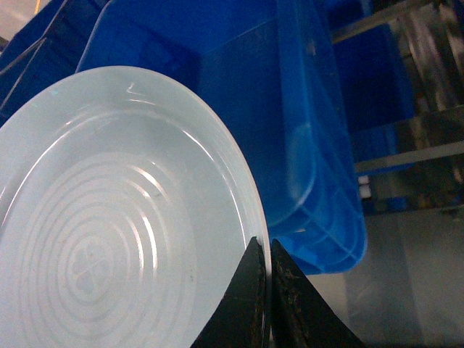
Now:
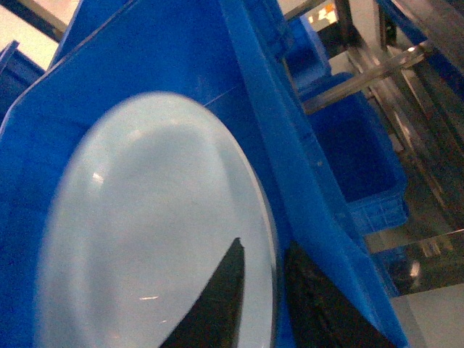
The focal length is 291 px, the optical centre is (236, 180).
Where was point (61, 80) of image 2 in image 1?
out of view
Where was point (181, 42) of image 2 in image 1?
out of view
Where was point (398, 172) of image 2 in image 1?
[411, 117]
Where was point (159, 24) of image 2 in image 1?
out of view
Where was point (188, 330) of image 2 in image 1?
on the gripper
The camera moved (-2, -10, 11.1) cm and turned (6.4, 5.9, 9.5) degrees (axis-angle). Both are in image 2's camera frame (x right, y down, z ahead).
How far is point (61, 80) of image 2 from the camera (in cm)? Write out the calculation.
Match in image 1: out of view, so can't triangulate
Depth by eye ~ 35.9 cm
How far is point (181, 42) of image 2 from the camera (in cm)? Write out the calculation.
Match in image 1: out of view, so can't triangulate
Depth by eye ~ 33.8 cm
